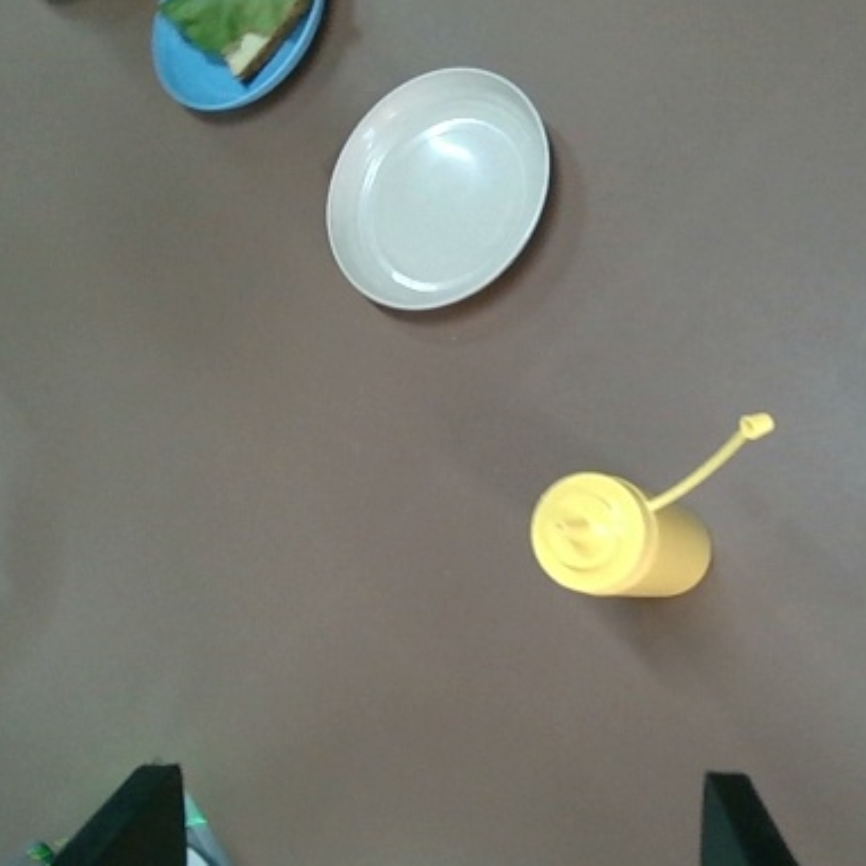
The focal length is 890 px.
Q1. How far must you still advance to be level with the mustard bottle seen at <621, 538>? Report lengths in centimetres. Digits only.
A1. 28.0

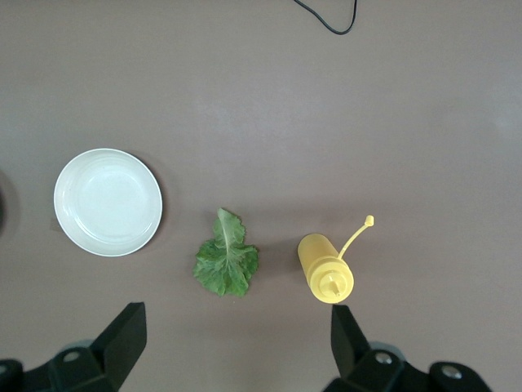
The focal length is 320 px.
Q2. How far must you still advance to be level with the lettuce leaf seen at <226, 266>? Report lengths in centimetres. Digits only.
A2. 41.4

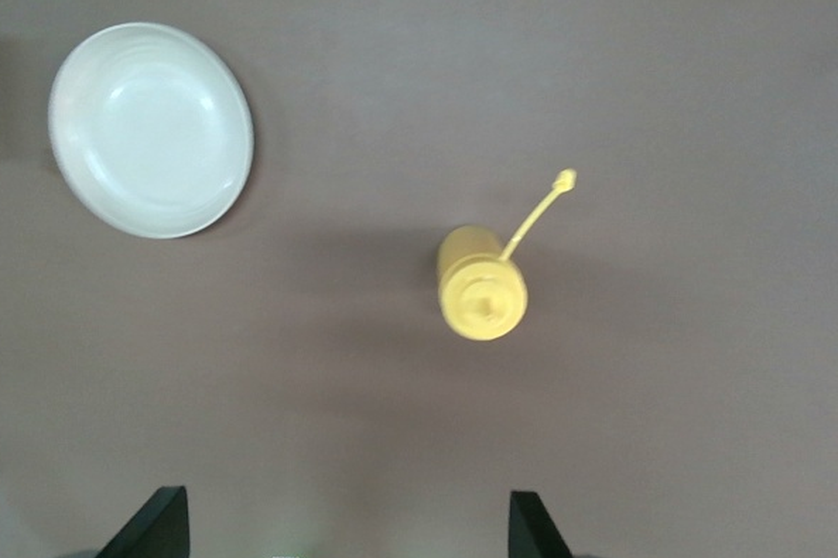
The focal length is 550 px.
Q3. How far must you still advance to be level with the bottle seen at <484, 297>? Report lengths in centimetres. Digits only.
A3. 23.8

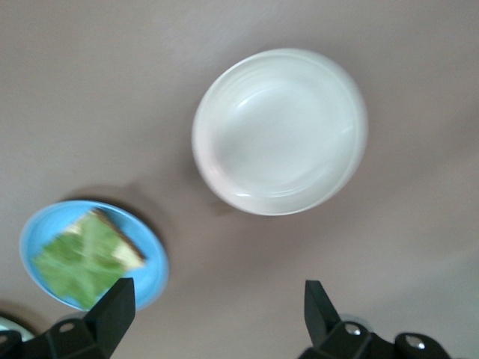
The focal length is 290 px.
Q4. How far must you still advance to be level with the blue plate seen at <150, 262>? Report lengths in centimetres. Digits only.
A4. 25.9

